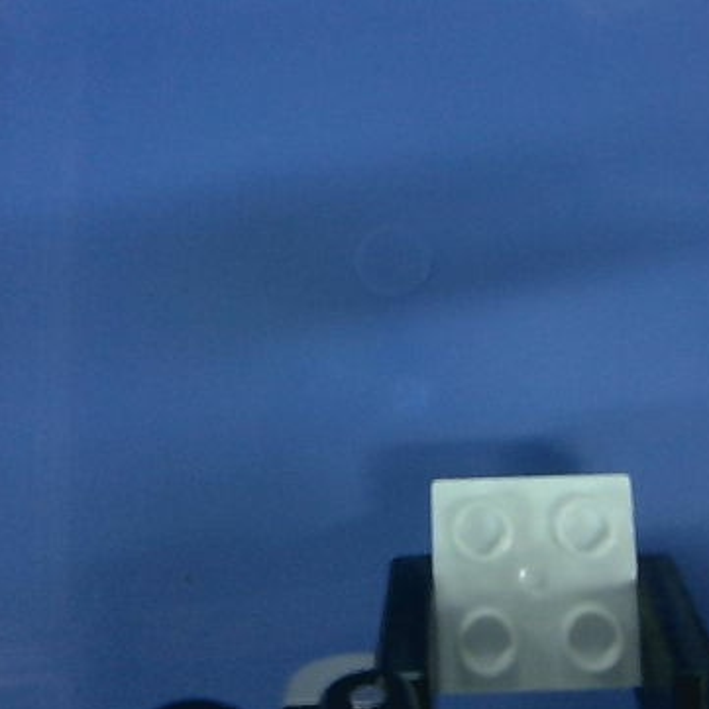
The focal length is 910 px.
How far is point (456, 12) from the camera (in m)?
0.212
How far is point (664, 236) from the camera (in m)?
0.190
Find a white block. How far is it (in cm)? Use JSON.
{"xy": [535, 582], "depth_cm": 14.0}
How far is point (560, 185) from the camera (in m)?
0.195
